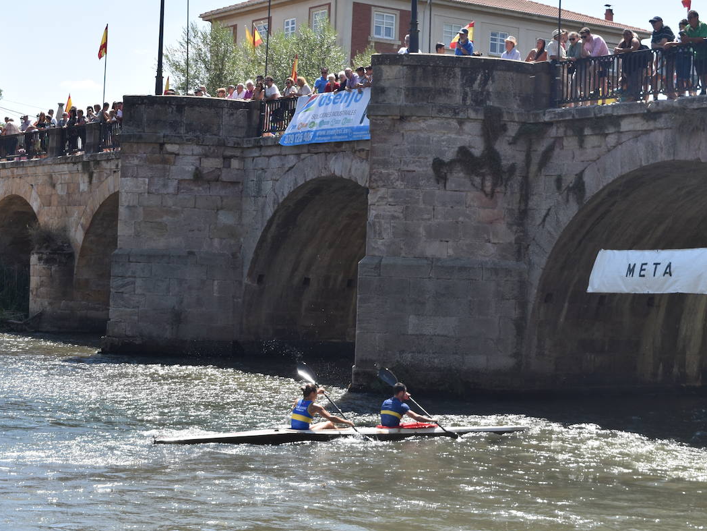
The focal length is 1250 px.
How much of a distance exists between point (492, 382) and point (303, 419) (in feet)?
13.4

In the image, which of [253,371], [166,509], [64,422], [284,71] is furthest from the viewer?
[284,71]

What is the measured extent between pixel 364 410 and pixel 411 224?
9.92 feet

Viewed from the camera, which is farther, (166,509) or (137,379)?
(137,379)

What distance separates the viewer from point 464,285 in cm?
1885

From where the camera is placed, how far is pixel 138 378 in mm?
21395

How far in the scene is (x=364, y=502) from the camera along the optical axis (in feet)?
39.4

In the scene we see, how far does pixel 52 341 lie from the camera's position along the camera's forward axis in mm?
28117

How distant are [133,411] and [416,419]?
4.15 metres

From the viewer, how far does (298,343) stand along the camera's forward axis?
86.3ft

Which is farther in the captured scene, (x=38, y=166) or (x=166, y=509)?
(x=38, y=166)

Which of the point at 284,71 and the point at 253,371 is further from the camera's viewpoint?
the point at 284,71

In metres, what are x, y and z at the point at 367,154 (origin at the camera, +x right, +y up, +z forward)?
(0.24, 1.89, 21.29)

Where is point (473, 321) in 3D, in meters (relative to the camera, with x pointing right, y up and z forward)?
(1.81, -0.84, 18.80)

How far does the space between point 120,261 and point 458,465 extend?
12626 mm

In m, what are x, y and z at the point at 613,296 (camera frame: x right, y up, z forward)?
(4.17, -0.50, 19.96)

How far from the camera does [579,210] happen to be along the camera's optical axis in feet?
59.6

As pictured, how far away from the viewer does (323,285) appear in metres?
26.7

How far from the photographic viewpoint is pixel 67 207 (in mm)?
30595

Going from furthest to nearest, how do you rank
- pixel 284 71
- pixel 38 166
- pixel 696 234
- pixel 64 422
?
pixel 284 71, pixel 38 166, pixel 696 234, pixel 64 422

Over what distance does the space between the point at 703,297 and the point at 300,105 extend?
26.6 ft

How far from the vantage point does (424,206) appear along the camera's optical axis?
1901 cm

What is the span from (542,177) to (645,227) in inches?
71.1
